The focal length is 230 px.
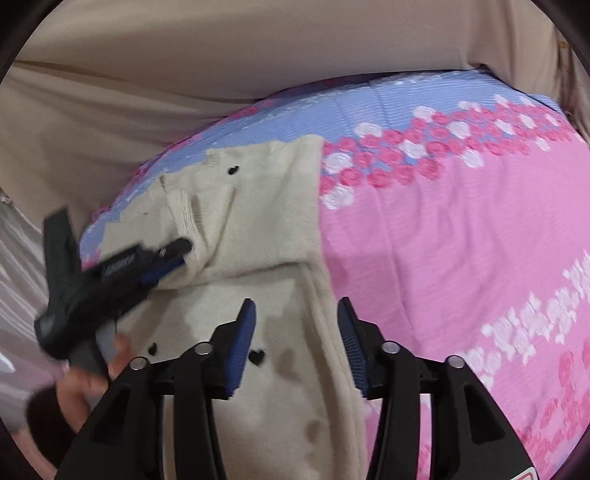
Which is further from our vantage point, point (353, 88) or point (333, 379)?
point (353, 88)

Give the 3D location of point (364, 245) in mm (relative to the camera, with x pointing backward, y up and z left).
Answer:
(-220, 3, -67)

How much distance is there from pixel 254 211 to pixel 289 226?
0.181 feet

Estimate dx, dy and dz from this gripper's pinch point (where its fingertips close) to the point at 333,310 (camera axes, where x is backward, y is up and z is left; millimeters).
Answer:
(-64, -18, -30)

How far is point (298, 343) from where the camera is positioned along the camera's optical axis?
0.19 m

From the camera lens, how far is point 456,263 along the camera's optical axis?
7.04 inches

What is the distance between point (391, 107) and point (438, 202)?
0.18 meters

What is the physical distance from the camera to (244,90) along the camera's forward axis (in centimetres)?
38.0

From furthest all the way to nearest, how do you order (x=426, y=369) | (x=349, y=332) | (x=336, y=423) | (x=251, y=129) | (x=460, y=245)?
(x=251, y=129) → (x=460, y=245) → (x=336, y=423) → (x=349, y=332) → (x=426, y=369)

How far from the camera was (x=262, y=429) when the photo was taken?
0.16 m

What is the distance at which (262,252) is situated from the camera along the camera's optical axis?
247 millimetres

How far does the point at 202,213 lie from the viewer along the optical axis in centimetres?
29.8

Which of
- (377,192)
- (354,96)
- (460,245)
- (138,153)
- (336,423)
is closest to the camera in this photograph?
(336,423)

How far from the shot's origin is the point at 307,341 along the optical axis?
0.19 meters

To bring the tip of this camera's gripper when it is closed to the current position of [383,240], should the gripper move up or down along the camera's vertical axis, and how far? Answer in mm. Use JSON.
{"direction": "up", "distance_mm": 44}

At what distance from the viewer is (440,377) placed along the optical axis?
6.2 cm

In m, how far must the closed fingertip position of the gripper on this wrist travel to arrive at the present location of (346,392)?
0.09

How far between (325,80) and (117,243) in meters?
0.55

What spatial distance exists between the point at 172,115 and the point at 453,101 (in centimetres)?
56.5

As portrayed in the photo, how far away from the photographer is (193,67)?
10.89 inches

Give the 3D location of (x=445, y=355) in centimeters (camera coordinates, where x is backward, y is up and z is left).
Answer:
(-15.1, -9.2, -12.8)

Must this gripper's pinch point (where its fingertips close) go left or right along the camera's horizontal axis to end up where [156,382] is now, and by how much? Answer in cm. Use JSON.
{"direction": "left", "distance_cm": 5.2}

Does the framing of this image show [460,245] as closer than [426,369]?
No

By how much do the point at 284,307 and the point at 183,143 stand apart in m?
0.52

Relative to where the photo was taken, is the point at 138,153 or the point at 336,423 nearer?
the point at 336,423

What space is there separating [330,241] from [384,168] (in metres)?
0.12

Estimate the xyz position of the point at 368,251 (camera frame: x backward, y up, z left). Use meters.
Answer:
(-0.215, -0.003, -0.069)
